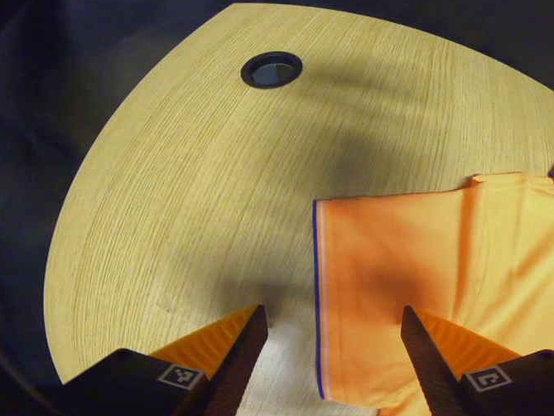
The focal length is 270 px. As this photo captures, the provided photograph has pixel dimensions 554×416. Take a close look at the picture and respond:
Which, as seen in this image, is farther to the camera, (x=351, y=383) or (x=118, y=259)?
(x=118, y=259)

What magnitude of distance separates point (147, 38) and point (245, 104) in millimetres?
354

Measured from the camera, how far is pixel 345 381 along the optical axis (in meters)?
0.128

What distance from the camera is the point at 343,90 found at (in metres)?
0.182

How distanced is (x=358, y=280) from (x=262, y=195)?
84mm

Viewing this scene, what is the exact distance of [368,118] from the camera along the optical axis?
0.564 ft

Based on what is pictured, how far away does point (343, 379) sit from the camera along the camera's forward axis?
129mm

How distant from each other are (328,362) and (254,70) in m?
0.257

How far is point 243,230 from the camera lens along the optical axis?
166 millimetres

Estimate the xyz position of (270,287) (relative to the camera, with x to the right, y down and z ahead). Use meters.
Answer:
(-0.006, 0.054, 0.155)

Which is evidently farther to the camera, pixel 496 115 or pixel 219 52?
pixel 219 52

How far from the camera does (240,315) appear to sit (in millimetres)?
135

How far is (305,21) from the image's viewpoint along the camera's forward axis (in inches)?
8.40

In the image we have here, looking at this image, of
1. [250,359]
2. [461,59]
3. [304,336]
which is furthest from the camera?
[461,59]

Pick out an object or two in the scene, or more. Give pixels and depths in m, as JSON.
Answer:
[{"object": "wooden table", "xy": [204, 171], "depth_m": 0.182}, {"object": "orange polo shirt", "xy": [469, 262], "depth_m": 0.134}]

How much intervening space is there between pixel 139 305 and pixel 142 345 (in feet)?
0.122

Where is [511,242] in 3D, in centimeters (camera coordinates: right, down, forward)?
(16.1, 3.0, 13.0)

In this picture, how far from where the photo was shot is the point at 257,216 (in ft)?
0.547
